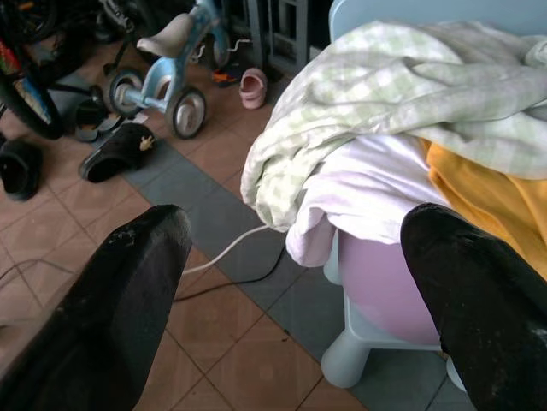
From the camera, how far is point (x=256, y=259)? Write numbers in words. Thirty-six inches.
Tell me the distance from the viewpoint to point (x=407, y=167). Write numbers in words. Ten inches.
Report the depth value at point (x=210, y=383). Write numbers in words. Thirty-one inches.
From this vantage point, how far off is point (x=221, y=193)? Write numbers in words. Forty-one inches.
How far away does point (x=426, y=103) sit from the point where this was shot? Write numbers in words. Ten inches.
